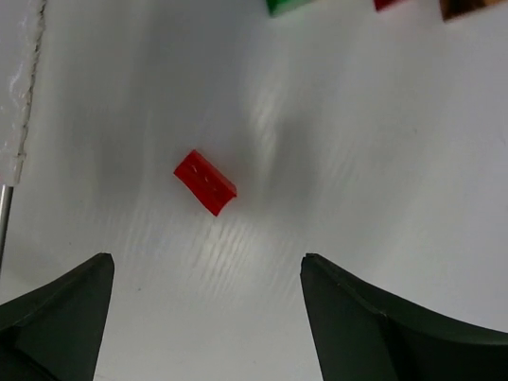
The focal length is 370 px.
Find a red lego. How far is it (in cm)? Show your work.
Position in the image: (210, 186)
Edges: (183, 159), (227, 203)
Span in pixels = √((227 - 183)² + (203 - 159)²) = 62 px
True span ≈ 3.2 cm
Distance from the camera = focal length · true span / span in pixels = 370 · 3.2 / 62 = 19.1 cm
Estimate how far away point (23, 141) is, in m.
0.198
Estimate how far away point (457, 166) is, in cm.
19.6
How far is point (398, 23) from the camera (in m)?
0.177
